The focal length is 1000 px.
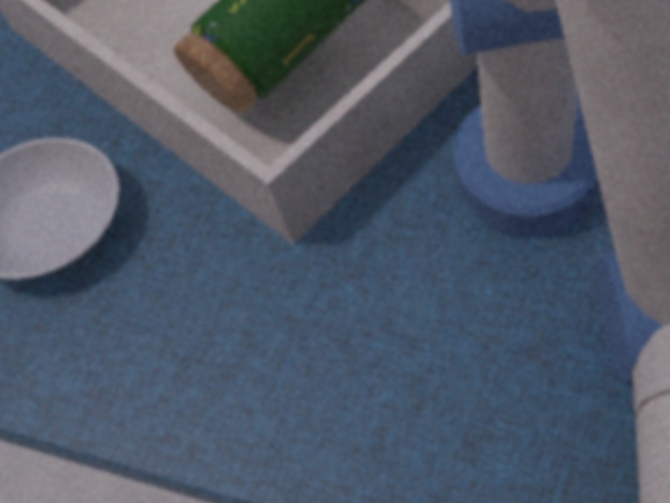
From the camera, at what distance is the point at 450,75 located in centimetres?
69.2

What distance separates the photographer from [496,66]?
0.528 metres

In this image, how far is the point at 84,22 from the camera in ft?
2.586

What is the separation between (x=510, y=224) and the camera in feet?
2.065

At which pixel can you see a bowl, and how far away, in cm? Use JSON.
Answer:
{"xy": [36, 208], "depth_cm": 71.1}

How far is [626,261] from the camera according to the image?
19.42 inches

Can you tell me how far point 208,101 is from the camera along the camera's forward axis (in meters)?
0.733

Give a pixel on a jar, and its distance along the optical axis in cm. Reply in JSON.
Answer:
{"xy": [273, 17], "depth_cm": 65.1}

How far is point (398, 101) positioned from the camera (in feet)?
2.167

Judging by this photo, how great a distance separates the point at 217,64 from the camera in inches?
25.45
